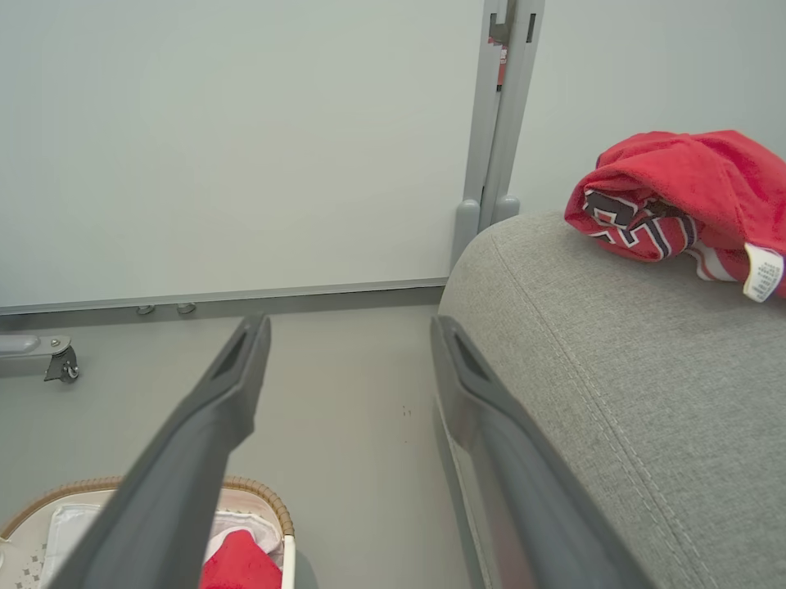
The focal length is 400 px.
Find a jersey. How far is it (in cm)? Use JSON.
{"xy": [695, 197], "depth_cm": 24.6}
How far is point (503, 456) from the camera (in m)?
0.069
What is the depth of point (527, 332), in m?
0.321
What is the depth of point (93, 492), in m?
0.441
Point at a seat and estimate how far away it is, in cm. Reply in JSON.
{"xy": [630, 383], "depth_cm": 24.6}
